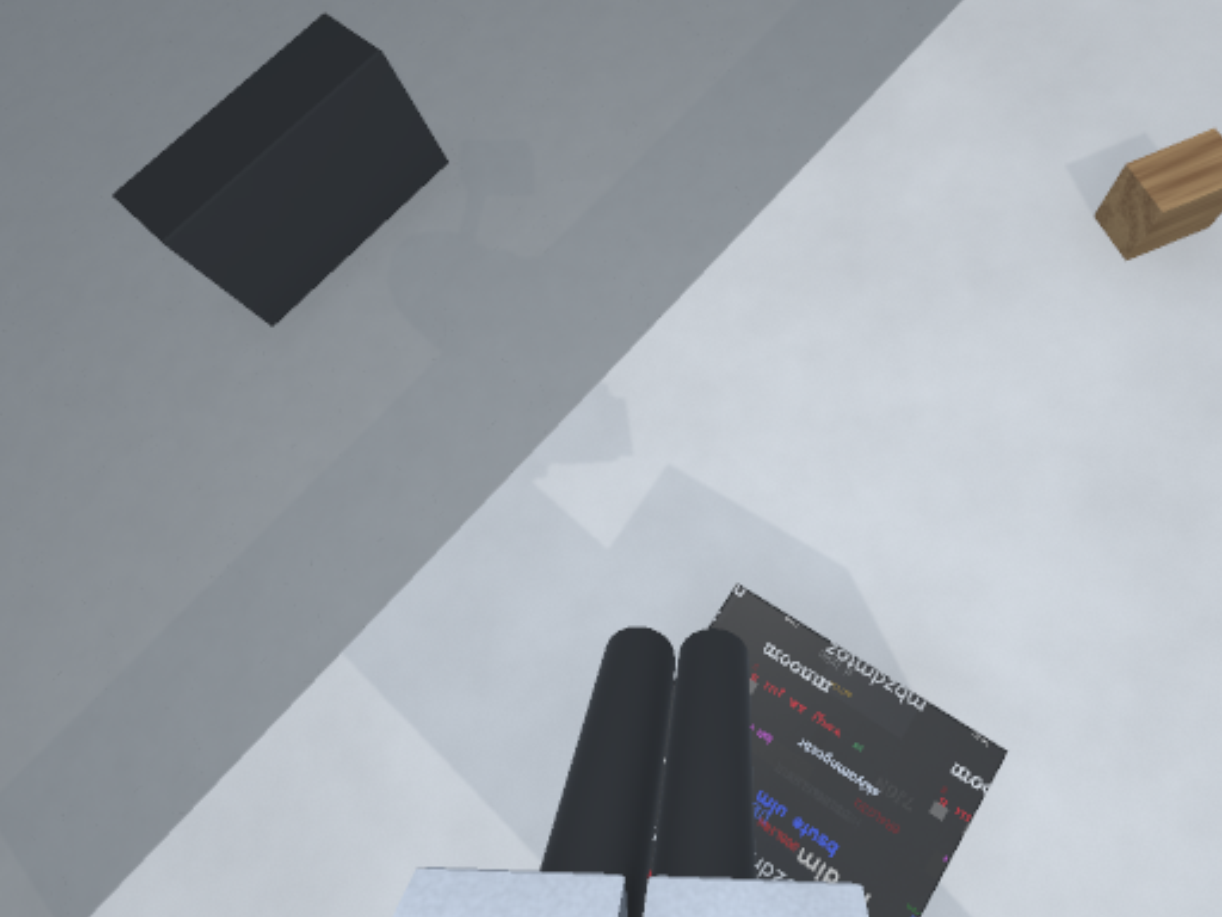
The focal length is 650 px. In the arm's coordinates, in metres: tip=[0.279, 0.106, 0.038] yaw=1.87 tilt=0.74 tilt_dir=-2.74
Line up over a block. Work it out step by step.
Block: pixel (1173, 194)
Spot straight below the gripper: (706, 676)
Offset right in the picture ≈ 0.172 m
Offset up in the picture ≈ 0.191 m
Picture right, in the arm's axes = (cos(yaw), sin(yaw)) = (cos(1.87), sin(1.87)) = (-0.295, 0.956)
Picture up, in the arm's axes = (-sin(yaw), cos(yaw)) = (-0.956, -0.295)
Move = offset right * picture right + offset up * picture up = 0.172 * (-0.295, 0.956) + 0.191 * (-0.956, -0.295) = (-0.233, 0.108) m
Target = tip + move = (0.279, 0.106) + (-0.233, 0.108) = (0.046, 0.214) m
Length of the move = sqrt((-0.233)^2 + 0.108^2) = 0.257 m
Lined up before the move (within 0.02 m)? 0.257 >= 0.02, so no
